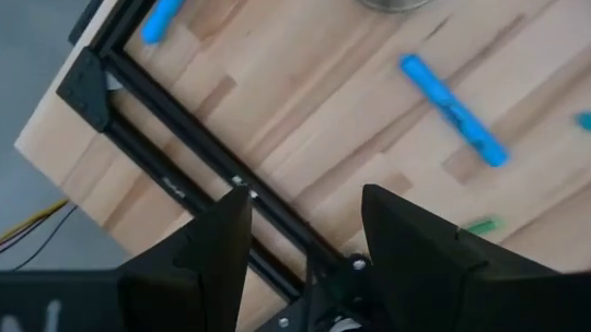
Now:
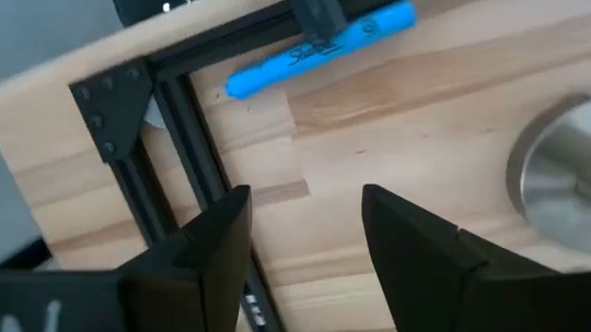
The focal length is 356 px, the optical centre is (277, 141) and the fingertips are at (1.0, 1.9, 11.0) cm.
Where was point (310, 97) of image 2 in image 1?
[200, 15]
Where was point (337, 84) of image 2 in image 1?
out of view
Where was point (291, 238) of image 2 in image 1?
[245, 122]
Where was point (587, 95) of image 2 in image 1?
out of view
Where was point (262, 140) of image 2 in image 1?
[187, 64]
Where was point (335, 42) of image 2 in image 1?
out of view
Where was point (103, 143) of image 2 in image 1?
[92, 119]
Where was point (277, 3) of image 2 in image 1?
out of view
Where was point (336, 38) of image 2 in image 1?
out of view
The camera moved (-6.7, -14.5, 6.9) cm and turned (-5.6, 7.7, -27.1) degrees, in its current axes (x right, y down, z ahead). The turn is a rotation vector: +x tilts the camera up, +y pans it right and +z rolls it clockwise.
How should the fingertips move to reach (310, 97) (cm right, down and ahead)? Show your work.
Match in image 1: (200, 15)
Lens distortion: small
Corrected for the turn = (200, 15) rotated by (5.6, -7.7, 27.1) degrees = (226, -63)
Shift in y = -63 - 97 = -160 px
Pixels from centre = -63 - 141 = -204 px
Depth = (focal length * move down - pixels from centre * move ahead) / shift = (356 * (-14.5) - (-204) * 6.9) / (-160) = (-5162 - (-1407.6)) / (-160) = -3754.4 / (-160) = 23.5 cm
Right of the camera = (x - centre x) * depth / focal length = (310 - 277) * 23.5 / 356 = 2.2 cm
Down from the camera = (y - centre y) * depth / focal length = (97 - 141) * 23.5 / 356 = -2.9 cm
From the fingertips = (right, down, depth) - fingertips = (2.2, -2.9, 23.5) - (1.0, 1.9, 11.0) = (1.2, -4.8, 12.5) cm
Would the fingertips close on that exact spot? no
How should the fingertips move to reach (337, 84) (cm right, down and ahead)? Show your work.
Match in image 1: out of view, so can't triangulate
Depth ~ 22.7 cm
Right of the camera = (x - centre x) * depth / focal length = (337 - 277) * 22.7 / 356 = 3.8 cm
Down from the camera = (y - centre y) * depth / focal length = (84 - 141) * 22.7 / 356 = -3.6 cm
From the fingertips = (right, down, depth) - fingertips = (3.8, -3.6, 22.7) - (1.0, 1.9, 11.0) = (2.8, -5.5, 11.7) cm
Would the fingertips close on that exact spot? no
